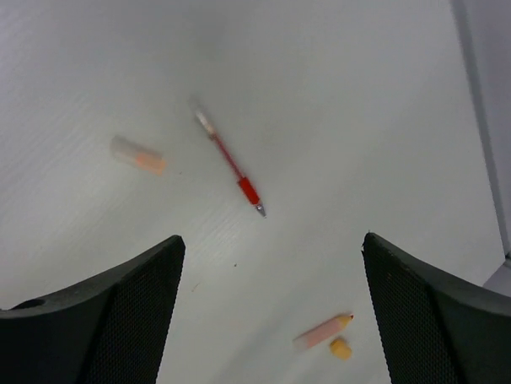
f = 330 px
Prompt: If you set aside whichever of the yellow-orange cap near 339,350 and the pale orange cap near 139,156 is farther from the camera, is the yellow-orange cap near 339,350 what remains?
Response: no

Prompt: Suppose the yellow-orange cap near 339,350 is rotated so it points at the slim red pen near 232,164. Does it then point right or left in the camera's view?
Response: left

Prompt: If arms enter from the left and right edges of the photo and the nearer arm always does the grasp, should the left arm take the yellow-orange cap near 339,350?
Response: no

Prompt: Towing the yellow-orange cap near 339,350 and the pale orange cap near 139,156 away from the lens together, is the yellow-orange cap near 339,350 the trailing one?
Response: no

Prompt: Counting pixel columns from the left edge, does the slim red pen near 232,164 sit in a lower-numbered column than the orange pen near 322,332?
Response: yes

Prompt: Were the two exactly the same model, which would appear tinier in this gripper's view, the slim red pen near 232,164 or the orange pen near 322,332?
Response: the orange pen

